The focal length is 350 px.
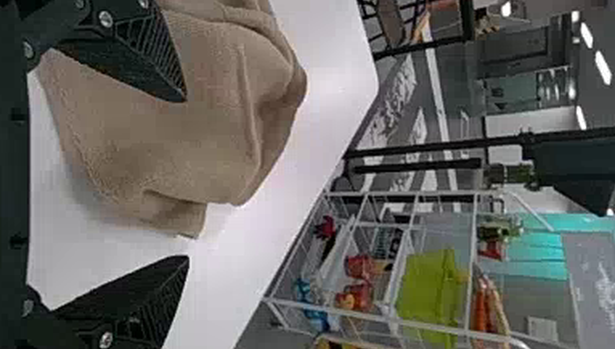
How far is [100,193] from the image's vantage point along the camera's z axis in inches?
11.12

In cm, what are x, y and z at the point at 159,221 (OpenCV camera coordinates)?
(-13.4, 4.2, 32.1)

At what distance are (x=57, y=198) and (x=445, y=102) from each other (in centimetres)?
628.1

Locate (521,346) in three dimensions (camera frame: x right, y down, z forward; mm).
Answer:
(674, 543, 1060)

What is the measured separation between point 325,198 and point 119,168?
184.2 centimetres

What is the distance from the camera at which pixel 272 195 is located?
481 millimetres

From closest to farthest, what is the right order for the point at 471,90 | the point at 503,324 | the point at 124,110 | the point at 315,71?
the point at 124,110 → the point at 315,71 → the point at 503,324 → the point at 471,90

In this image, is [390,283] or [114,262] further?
[390,283]

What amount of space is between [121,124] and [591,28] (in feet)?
33.695

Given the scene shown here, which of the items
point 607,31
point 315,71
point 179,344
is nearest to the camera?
point 179,344

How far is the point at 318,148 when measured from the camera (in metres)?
0.590

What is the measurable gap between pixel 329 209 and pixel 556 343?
4.282ft

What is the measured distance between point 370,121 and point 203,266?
2735 mm

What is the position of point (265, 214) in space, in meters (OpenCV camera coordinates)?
(-0.055, 0.053, 0.465)

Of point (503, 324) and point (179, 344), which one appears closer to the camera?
point (179, 344)

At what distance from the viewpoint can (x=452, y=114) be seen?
20.742ft

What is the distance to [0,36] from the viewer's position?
0.324 ft

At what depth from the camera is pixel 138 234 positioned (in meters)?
0.317

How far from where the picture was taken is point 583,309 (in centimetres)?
127.7

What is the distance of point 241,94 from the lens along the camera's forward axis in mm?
333

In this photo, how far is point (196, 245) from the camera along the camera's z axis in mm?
369

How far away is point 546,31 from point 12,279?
1260.0 cm
